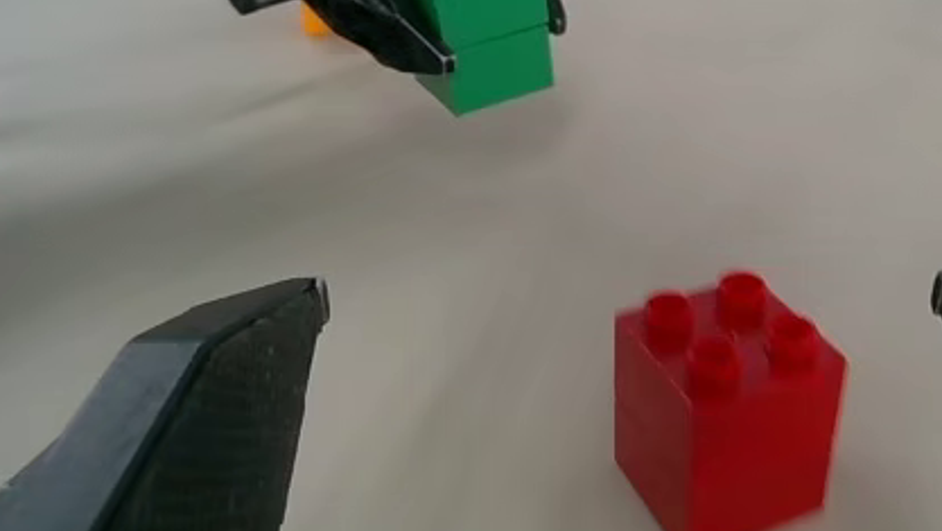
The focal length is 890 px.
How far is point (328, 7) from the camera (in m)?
0.270
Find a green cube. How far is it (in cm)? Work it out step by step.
Pixel: (509, 66)
Endpoints: (430, 92), (549, 55)
Size in pixels = √((549 − 430)² + (92 − 55)²) = 125 px
Real size ≈ 3.7 cm
Depth = focal length × real size / size in pixels = 890 × 3.7 / 125 = 26.3 cm
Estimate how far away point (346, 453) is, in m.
0.189
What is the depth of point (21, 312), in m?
0.240
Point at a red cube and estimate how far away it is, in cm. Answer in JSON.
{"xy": [726, 380], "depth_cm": 14.7}
